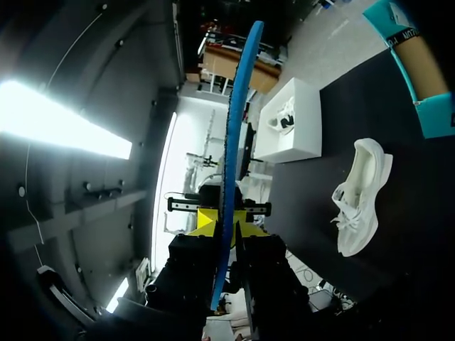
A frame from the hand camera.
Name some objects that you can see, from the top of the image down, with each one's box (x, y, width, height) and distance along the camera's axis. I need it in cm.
white box: [254, 77, 68, 86]; 46.5 cm
white shoe: [267, 96, 27, 39]; 69.6 cm

